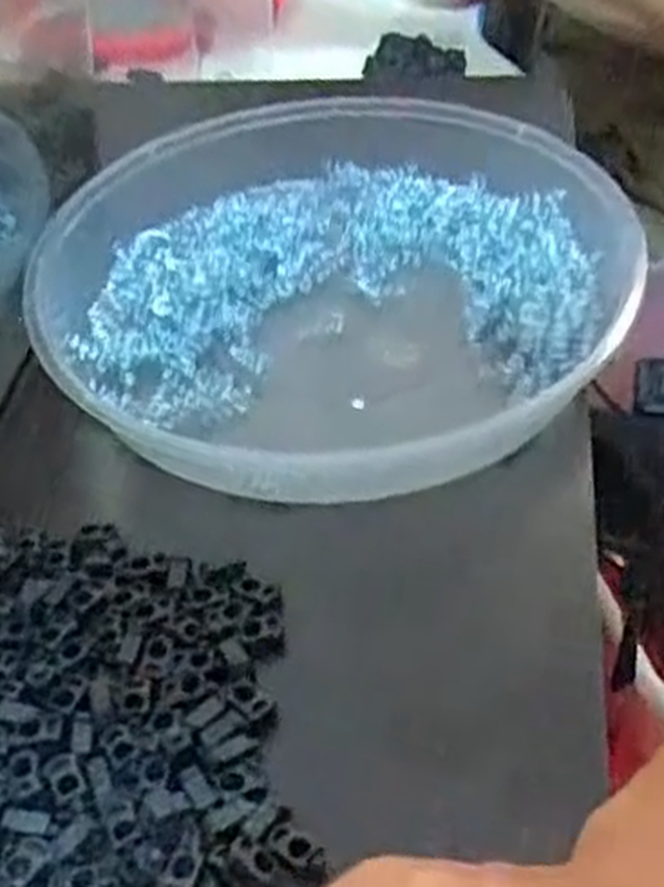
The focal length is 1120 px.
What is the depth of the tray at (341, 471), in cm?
45.3
